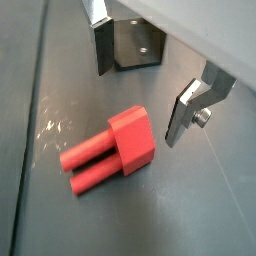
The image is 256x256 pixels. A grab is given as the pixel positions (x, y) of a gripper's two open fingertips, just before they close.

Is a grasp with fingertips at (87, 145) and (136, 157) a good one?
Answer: No

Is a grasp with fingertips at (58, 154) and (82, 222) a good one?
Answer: No

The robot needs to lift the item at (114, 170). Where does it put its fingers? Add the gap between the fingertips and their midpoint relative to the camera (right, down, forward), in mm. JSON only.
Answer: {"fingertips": [[102, 121], [130, 182]], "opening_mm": 71, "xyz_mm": [-12, 18, 190]}

